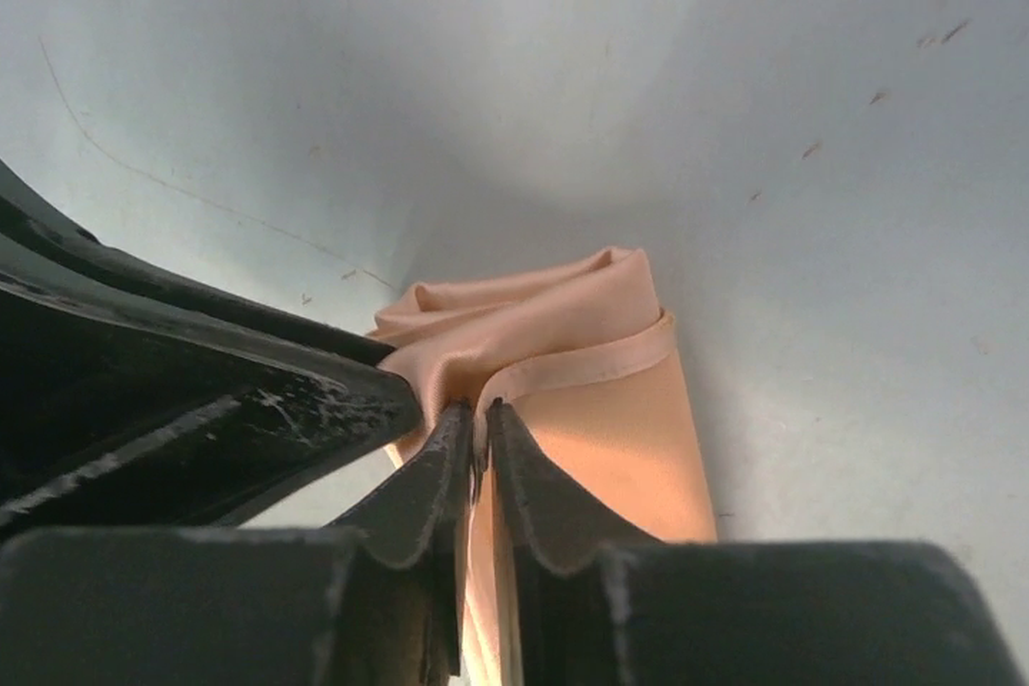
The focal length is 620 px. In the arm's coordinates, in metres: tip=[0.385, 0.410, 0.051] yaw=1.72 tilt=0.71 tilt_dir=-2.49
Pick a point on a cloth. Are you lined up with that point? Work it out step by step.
Cloth: at (550, 339)
Going straight down, the gripper lands at: (523, 373)
Error right in the picture ≈ 0.015 m
Error up in the picture ≈ 0.019 m
Picture right, in the arm's axes = (cos(yaw), sin(yaw)) = (cos(1.72), sin(1.72)) = (-0.149, 0.989)
Picture up, in the arm's axes = (-sin(yaw), cos(yaw)) = (-0.989, -0.149)
Move = error right · picture right + error up · picture up = 0.015 · (-0.149, 0.989) + 0.019 · (-0.989, -0.149) = (-0.021, 0.012) m
Goal = tip + move = (0.385, 0.410) + (-0.021, 0.012) = (0.364, 0.422) m
Distance to move = √((-0.021)² + 0.012²) = 0.024 m
Lined up (within 0.02 m)? 0.024 ≥ 0.02, so no
